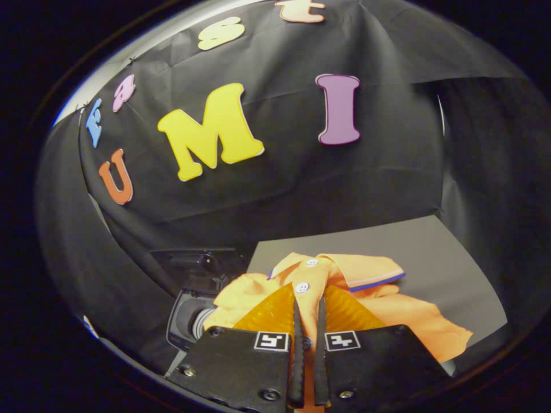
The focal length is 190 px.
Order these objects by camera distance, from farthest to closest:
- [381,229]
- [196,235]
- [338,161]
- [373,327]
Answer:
[196,235]
[338,161]
[381,229]
[373,327]

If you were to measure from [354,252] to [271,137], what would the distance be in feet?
1.515

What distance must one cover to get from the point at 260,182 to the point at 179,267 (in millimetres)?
420

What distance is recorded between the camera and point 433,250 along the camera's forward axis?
199 mm

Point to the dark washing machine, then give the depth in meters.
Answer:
(191,312), 0.518 meters

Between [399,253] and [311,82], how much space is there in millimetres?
570

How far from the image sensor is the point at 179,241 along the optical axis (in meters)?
0.840

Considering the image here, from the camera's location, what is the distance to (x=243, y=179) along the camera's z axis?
2.093 feet

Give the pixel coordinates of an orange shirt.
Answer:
(398, 312)

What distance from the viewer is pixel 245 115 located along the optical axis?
512mm

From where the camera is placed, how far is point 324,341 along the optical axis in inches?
2.49

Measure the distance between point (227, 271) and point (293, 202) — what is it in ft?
1.208

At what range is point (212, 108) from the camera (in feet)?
1.640

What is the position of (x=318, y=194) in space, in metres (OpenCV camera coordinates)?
(0.151, -0.051, 0.646)

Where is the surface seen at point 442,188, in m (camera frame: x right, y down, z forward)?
(0.641, -0.087, 0.499)

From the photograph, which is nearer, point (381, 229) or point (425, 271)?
point (425, 271)

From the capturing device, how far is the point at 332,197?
0.645 meters

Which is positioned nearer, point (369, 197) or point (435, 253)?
point (435, 253)

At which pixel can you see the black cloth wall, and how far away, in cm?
(295,189), 64.4 cm

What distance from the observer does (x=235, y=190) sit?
66.4 cm
